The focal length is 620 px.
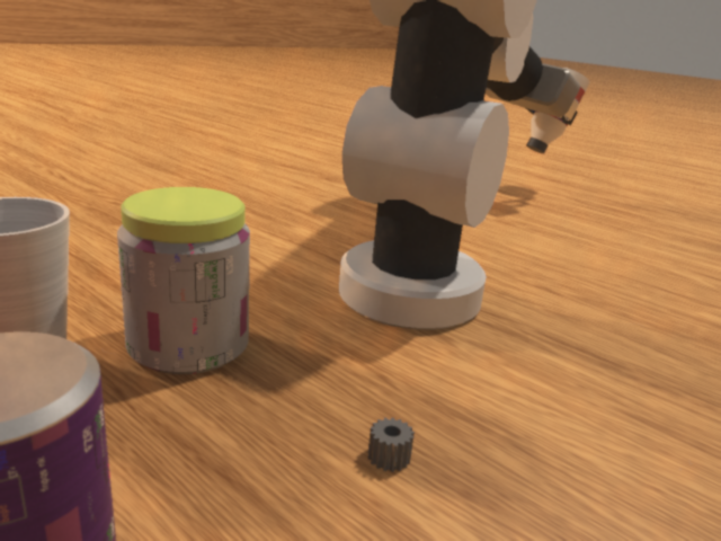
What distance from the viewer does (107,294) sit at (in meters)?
0.53

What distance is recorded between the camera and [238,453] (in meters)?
0.36

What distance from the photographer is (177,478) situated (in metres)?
0.34

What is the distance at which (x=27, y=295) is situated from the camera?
386 mm

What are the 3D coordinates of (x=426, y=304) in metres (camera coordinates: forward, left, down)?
(0.508, -0.054, 0.028)

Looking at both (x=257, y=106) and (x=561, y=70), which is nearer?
(x=561, y=70)

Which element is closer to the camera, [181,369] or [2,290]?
[2,290]

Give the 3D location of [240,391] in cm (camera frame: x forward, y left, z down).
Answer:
(41.9, 8.1, 8.1)

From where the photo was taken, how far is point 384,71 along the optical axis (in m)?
2.60

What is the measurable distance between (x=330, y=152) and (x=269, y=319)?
64.4 cm

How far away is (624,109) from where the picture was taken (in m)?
2.05

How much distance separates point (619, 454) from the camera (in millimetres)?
390

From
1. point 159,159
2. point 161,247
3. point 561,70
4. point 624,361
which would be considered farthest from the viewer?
point 159,159

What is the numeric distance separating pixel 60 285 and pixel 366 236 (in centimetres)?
37.9

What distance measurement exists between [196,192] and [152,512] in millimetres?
222

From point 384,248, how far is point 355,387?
0.14m

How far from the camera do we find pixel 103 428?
0.732 feet
